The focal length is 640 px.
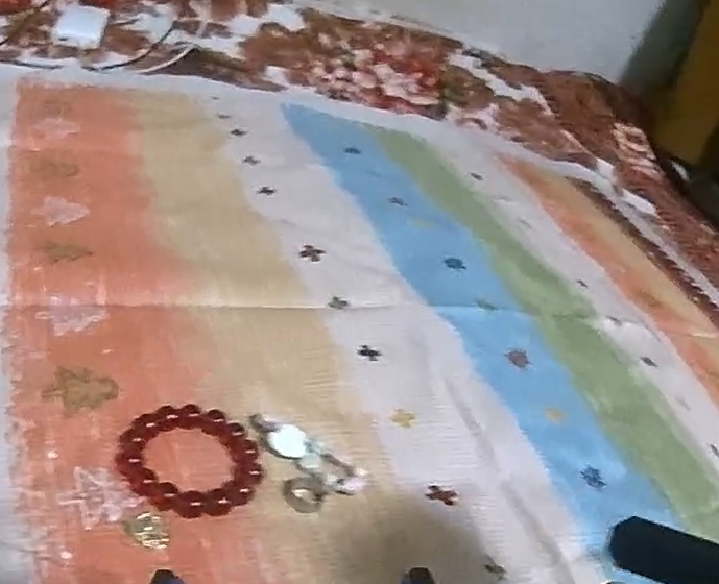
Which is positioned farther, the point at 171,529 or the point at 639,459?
the point at 639,459

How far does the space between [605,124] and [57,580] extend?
4.150ft

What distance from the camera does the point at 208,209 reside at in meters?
0.527

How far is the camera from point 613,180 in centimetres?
112.7

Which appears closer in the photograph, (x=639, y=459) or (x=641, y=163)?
(x=639, y=459)

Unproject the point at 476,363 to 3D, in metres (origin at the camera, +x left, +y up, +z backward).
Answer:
(-0.087, -0.051, -0.472)

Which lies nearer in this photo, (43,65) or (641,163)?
(43,65)

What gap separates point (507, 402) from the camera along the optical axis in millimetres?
451

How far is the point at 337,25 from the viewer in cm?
104.4

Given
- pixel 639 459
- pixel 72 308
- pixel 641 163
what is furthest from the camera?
pixel 641 163

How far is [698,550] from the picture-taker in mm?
171

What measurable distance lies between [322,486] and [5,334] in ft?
0.669

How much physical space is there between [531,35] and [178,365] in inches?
46.83

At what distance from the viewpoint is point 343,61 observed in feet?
3.203

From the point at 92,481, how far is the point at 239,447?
0.081 meters

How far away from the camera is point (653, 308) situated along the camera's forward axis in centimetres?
72.8

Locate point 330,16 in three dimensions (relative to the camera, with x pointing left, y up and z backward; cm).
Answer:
(3.9, 48.9, -105.5)

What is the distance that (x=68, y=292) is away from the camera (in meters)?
0.382

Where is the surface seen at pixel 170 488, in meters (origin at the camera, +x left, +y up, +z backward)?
(0.090, -0.092, -0.286)

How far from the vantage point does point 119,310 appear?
0.386 metres

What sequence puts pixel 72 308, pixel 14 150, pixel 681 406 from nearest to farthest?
1. pixel 72 308
2. pixel 14 150
3. pixel 681 406

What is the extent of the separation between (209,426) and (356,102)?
2.220 feet

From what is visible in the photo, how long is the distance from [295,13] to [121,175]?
0.615 metres
